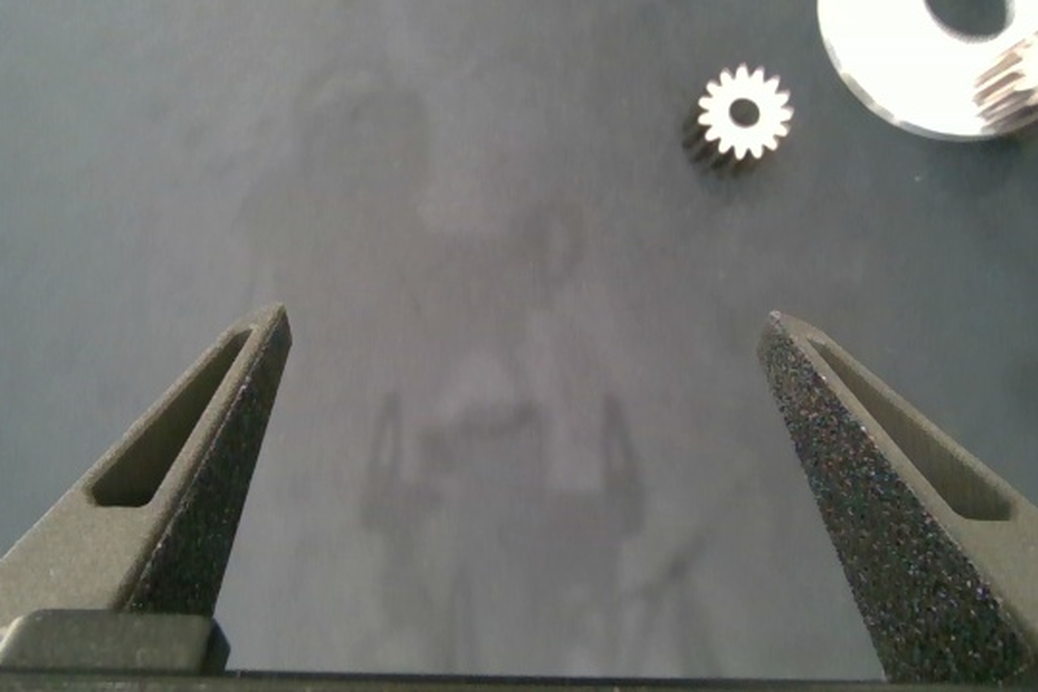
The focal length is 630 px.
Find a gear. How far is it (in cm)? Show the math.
Location: (744, 114)
Opposite edges: (699, 100), (781, 138)
Size in the image = √((781 − 699)² + (138 − 100)²) = 90 px
Actual size ≈ 4.1 cm
Distance from the camera = focal length × actual size / size in the image = 630 × 4.1 / 90 = 28.7 cm
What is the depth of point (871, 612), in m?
0.09
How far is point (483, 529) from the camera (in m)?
0.29
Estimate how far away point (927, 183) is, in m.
0.30
